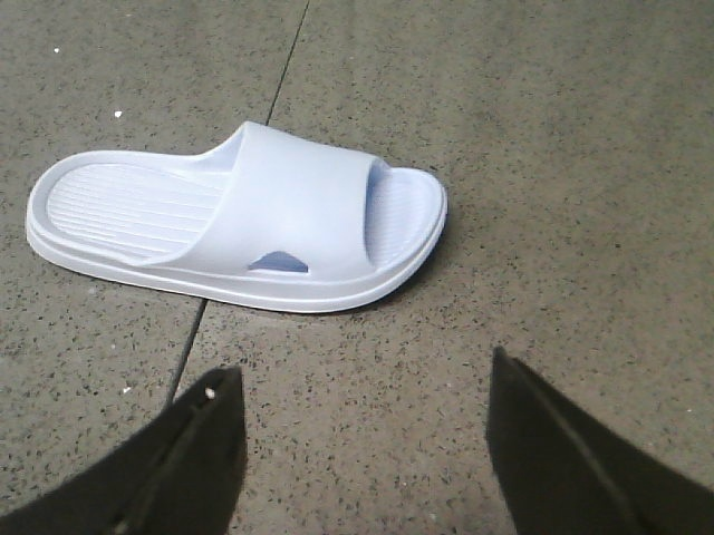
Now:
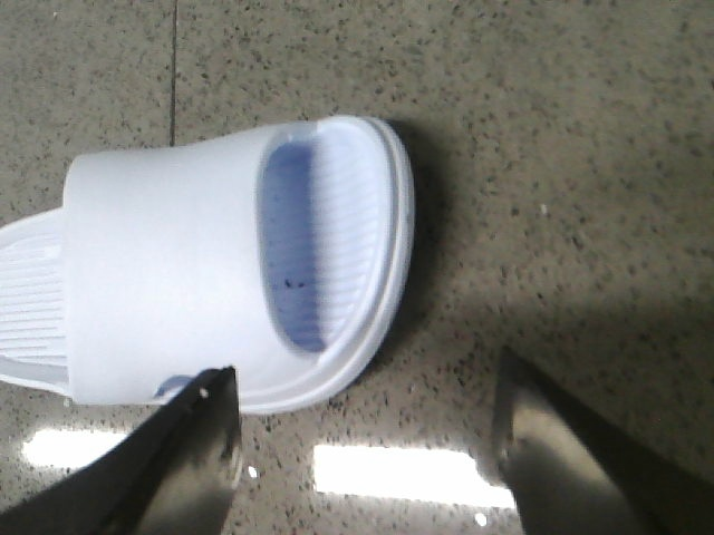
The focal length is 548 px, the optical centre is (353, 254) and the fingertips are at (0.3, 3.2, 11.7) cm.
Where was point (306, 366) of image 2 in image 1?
[369, 270]
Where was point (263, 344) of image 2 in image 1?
[351, 247]
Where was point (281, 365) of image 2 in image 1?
[354, 264]
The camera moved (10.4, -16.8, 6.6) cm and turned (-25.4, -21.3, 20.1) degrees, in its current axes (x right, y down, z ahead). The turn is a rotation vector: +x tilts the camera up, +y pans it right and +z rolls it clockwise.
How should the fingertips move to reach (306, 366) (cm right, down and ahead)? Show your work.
Same point in image 1: (369, 270)
Lens distortion: small
With the camera's turn undone = (369, 270) rotated by (25.4, 21.3, -20.1) degrees = (554, -44)
Parallax in y = -44 - 366 = -410 px
Pixels from centre = -44 - 254 = -298 px
Depth = (focal length × move down - pixels from centre × move ahead) / parallax = (548 × (-16.8) - (-298) × 6.6) / (-410) = (-9206.4 - (-1966.8)) / (-410) = -7239.6 / (-410) = 17.7 cm
Right of the camera = (x - centre x) × depth / focal length = (306 - 353) × 17.7 / 548 = -1.5 cm
Down from the camera = (y - centre y) × depth / focal length = (366 - 254) × 17.7 / 548 = 3.6 cm
From the fingertips = (right, down, depth) - fingertips = (-1.5, 3.6, 17.7) - (0.3, 3.2, 11.7) = (-1.8, 0.4, 6.0) cm
Is that point where the fingertips would close? no
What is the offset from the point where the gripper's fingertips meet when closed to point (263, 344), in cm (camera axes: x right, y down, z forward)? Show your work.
Same point in image 1: (351, 247)
Lens distortion: small
With the camera's turn undone = (351, 247) rotated by (25.4, 21.3, -20.1) degrees = (524, -63)
Parallax in y = -63 - 344 = -407 px
Pixels from centre = -63 - 254 = -317 px
Depth = (focal length × move down - pixels from centre × move ahead) / parallax = (548 × (-16.8) - (-317) × 6.6) / (-407) = (-9206.4 - (-2092.2)) / (-407) = -7114.2 / (-407) = 17.5 cm
Right of the camera = (x - centre x) × depth / focal length = (263 - 353) × 17.5 / 548 = -2.9 cm
Down from the camera = (y - centre y) × depth / focal length = (344 - 254) × 17.5 / 548 = 2.9 cm
From the fingertips = (right, down, depth) - fingertips = (-2.9, 2.9, 17.5) - (0.3, 3.2, 11.7) = (-3.2, -0.3, 5.8) cm
Is that point where the fingertips would close? no
